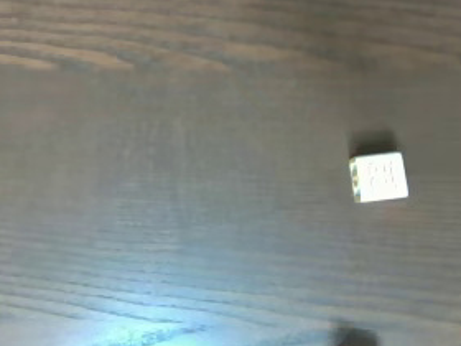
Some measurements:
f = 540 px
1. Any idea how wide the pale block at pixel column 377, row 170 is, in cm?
3.4 centimeters.
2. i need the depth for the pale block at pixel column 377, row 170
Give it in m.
0.350 meters.
